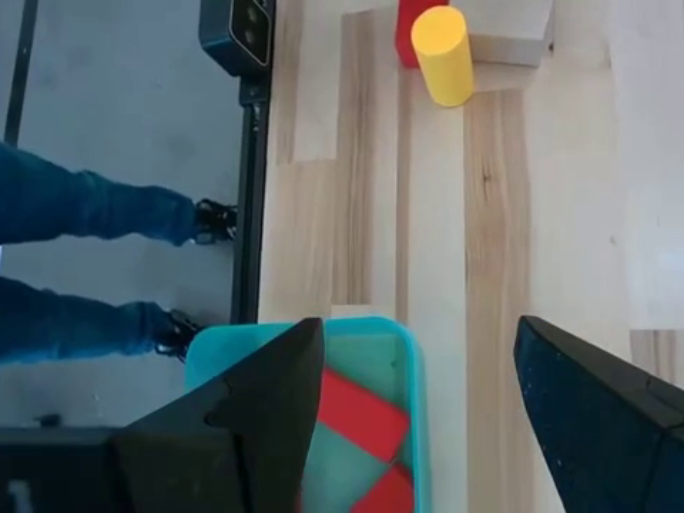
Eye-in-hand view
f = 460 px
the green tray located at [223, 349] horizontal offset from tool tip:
Left by 9.6 centimeters
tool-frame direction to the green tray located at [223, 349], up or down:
Down
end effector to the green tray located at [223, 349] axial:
12.8 centimeters
